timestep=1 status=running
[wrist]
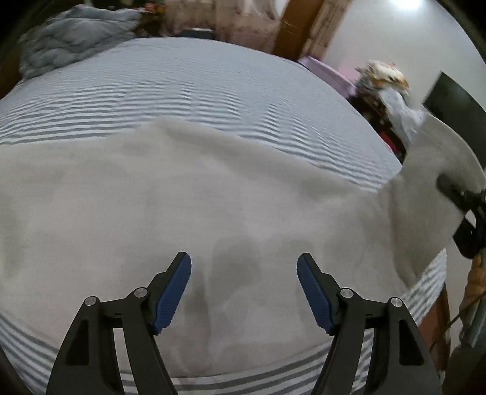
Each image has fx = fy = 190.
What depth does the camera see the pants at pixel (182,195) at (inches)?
It's 6.9 in away.
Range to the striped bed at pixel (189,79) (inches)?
Approximately 13.5 in.
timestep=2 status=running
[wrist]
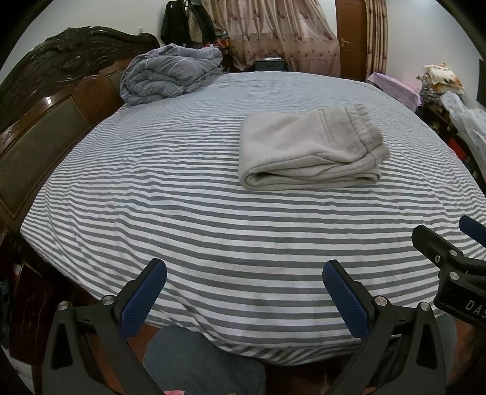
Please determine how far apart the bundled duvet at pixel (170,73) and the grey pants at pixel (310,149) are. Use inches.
Around 34.8 in, point to point.
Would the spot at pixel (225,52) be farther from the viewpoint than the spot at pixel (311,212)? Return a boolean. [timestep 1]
true
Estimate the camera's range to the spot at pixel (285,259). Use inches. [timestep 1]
It's about 6.6 in away.
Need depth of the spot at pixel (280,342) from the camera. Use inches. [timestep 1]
Roughly 4.8 in from the viewpoint.
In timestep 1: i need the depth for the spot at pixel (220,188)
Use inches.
Depth: 7.5 in.
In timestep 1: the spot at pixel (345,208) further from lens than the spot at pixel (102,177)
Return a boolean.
true
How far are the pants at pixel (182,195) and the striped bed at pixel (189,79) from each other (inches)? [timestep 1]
Approximately 13.0 in.
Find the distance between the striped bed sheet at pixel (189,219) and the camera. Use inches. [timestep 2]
11.0 in, roughly.
